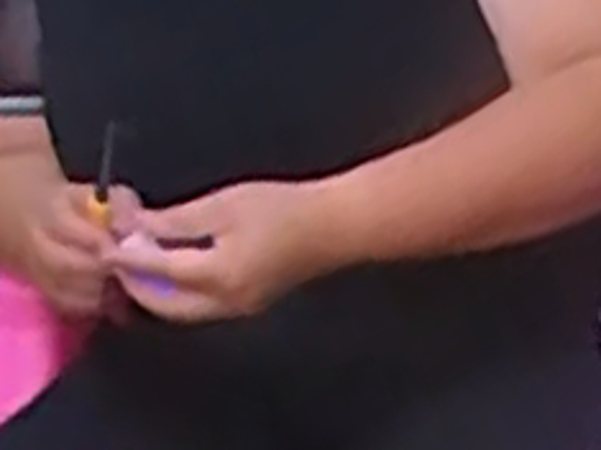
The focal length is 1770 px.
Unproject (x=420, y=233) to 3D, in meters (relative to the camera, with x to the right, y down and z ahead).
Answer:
(0.077, 0.006, 1.132)

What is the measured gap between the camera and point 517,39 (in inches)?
43.79

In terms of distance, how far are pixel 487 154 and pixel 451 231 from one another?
0.055 meters

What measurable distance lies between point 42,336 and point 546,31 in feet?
1.394

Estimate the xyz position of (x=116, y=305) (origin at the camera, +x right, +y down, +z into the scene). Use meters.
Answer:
(-0.117, 0.051, 1.131)

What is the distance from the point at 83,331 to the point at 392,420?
0.224 meters

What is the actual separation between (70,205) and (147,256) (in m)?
0.084

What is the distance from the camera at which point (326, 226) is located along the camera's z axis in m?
1.091

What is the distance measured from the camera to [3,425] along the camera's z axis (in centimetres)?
124.3

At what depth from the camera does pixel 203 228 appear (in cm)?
106.5

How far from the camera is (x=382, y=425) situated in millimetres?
1116

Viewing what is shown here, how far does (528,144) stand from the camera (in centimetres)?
113.6

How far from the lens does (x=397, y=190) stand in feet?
3.619

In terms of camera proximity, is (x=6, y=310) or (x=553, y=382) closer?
(x=553, y=382)

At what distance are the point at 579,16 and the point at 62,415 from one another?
17.10 inches

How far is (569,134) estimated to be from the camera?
1148 millimetres

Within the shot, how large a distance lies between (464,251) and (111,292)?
228mm

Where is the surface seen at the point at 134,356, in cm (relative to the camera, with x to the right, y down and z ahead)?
(-10.8, 8.6, 115.5)

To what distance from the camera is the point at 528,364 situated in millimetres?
1118
